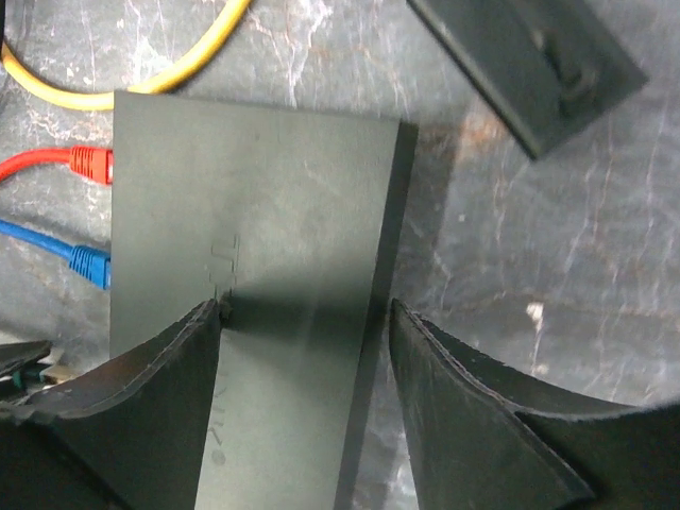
how far away is pixel (220, 131) from the camera in this shot
In m, please. Just the number.

0.137

Camera distance of pixel (132, 225) (m)? Just the number.

0.157

How far away from the viewer does pixel (551, 327) sit (m)? Just the number.

0.139

camera to pixel (58, 89) distance pls
In m, please. Just the number.

0.190

Determine whether pixel (61, 55) or pixel (164, 201) is closer to the camera.

pixel (164, 201)

What's the z-distance of pixel (360, 96) from the camera (m)? Just the number.

0.146

